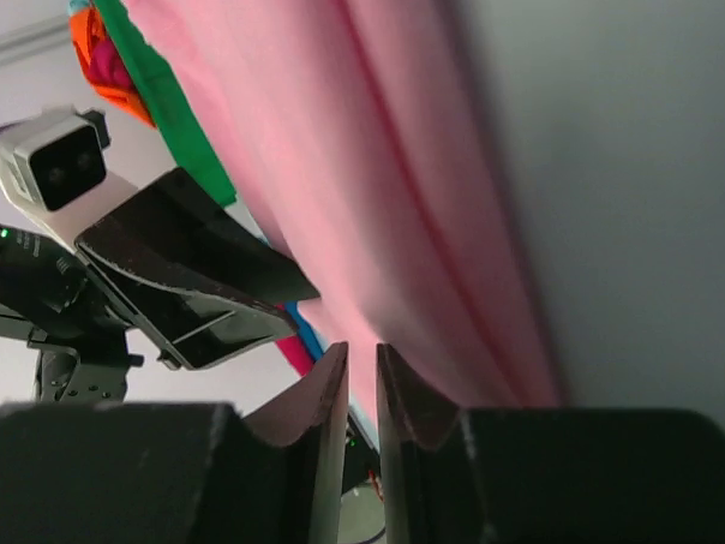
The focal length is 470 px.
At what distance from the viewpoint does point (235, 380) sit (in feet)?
3.14

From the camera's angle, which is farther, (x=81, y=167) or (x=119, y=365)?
(x=119, y=365)

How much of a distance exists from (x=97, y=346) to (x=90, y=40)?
40.5 cm

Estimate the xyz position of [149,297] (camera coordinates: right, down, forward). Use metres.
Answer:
(-0.125, 0.014, 0.270)

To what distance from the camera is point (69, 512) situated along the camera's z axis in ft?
0.12

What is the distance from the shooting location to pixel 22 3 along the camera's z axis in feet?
2.22

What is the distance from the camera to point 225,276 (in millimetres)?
265

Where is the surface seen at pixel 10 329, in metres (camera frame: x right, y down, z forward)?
(-0.251, 0.041, 0.326)

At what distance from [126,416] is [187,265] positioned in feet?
0.79

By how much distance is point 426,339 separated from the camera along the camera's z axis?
0.14 meters

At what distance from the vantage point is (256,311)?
0.25 meters

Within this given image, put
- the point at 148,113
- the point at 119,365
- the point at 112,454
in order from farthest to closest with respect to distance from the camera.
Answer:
the point at 148,113
the point at 119,365
the point at 112,454

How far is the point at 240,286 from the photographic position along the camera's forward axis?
0.868 feet

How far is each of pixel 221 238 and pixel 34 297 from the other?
6.27 inches

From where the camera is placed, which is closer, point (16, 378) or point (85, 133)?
point (85, 133)

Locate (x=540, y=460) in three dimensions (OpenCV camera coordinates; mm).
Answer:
(14, 15, 36)

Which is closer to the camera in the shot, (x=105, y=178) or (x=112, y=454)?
(x=112, y=454)

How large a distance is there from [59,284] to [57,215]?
2.62 inches

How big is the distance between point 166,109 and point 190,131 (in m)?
0.04

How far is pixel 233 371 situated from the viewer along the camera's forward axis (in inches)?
37.45

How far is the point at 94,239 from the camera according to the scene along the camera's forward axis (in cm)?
26.0

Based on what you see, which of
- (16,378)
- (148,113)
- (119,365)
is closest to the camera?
(119,365)
